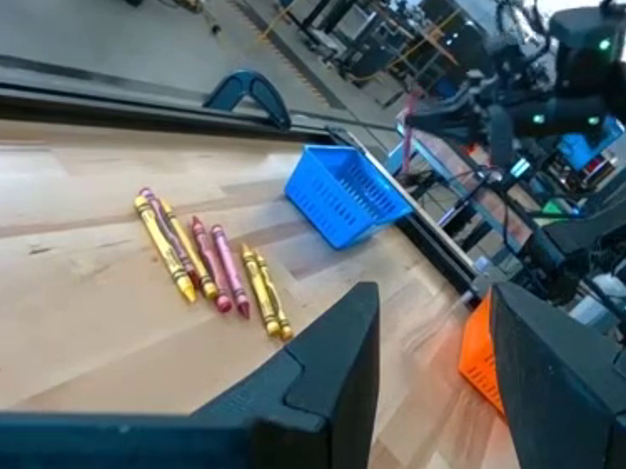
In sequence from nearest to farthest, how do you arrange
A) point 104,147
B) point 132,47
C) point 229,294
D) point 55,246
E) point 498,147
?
point 55,246
point 229,294
point 104,147
point 498,147
point 132,47

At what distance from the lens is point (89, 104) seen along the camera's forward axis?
43.0 cm

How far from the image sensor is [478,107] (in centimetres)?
54.2

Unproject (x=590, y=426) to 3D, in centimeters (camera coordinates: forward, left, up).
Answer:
(6.2, -3.3, -2.3)

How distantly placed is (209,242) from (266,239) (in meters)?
0.078

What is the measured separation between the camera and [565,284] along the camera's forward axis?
669 mm

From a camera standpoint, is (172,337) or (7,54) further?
(7,54)

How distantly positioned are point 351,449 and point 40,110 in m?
0.398

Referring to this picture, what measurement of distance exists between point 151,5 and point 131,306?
11.568 ft

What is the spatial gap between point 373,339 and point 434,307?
582mm

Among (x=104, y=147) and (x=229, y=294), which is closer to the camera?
(x=229, y=294)

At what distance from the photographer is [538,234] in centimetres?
70.6

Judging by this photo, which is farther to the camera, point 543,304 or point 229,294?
point 229,294

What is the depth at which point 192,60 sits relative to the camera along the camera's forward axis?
3231 millimetres

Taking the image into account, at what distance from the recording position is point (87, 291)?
1.053 feet

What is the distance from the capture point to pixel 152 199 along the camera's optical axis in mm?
411

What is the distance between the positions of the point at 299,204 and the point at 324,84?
392.7cm

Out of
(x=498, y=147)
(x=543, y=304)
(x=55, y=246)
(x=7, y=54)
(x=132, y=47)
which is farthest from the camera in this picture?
(x=132, y=47)

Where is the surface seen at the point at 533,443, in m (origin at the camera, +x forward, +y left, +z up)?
(0.081, -0.034, -0.032)

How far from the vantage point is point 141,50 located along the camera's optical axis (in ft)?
9.361

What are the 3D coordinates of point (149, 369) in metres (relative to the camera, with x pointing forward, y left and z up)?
(0.308, 0.086, -0.072)

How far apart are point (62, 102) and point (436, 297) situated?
18.05 inches

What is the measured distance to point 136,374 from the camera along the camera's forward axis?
0.301m
